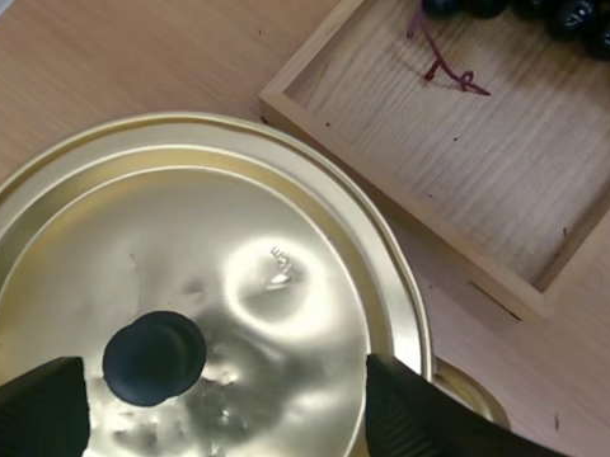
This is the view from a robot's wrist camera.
Input: When the tray @ (519, 178) is moved to the black knob, does it go right or left in the photo?
Output: left
Input: Using the black knob as the anchor, which vertical direction in the image is the tray @ (519, 178)? Answer up or down.
Output: up
Input: Which way, up or down in the image, would the lid have to slide to end up at the black knob?
Output: down
Input: Which way across the photo must the tray @ (519, 178) be dragged so that it reaches the lid? Answer right or left.
Output: left
Input: If the robot picked up the black knob and set it down at the tray @ (519, 178), would the object move farther from the camera or closer to the camera?
Output: farther
